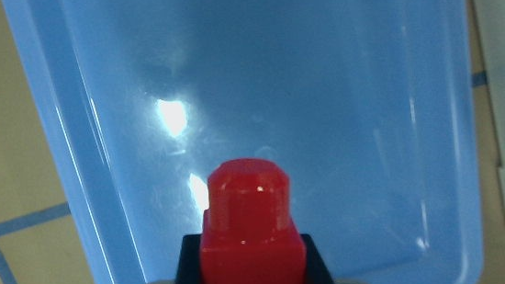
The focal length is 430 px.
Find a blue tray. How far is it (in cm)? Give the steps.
Pixel: (285, 50)
Endpoints: (34, 99), (470, 94)
Apparent size = √((470 − 34)² + (99 − 94)²) = 436 px
Actual size ≈ 27.0 cm
Depth = focal length × actual size ÷ apparent size = 430 × 27.0 ÷ 436 = 26.6 cm
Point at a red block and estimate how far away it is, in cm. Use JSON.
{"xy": [248, 239], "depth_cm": 12.7}
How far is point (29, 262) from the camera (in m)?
0.307
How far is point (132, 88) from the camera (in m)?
0.285
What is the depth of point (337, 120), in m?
0.296
